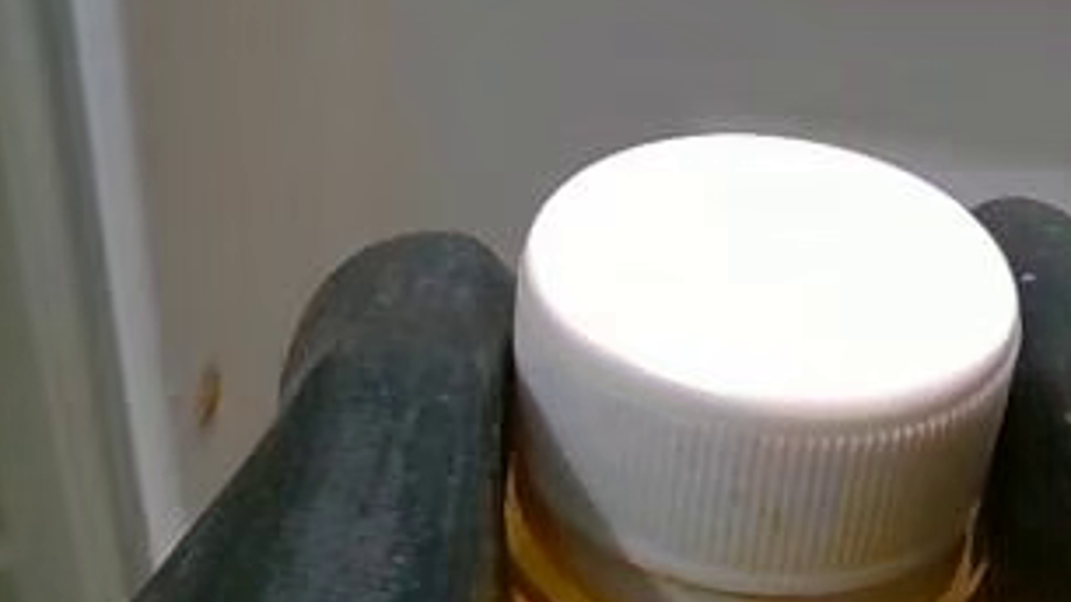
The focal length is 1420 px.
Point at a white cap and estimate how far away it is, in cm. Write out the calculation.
Location: (768, 330)
Opposite edges: (521, 365), (997, 418)
Size in the image = √((997 − 521)² + (418 − 365)²) = 479 px
Real size ≈ 2.5 cm
Depth = focal length × real size ÷ size in the image = 1420 × 2.5 ÷ 479 = 7.4 cm
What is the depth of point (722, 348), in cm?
7.2
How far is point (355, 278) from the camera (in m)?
0.085
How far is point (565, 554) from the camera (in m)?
0.077
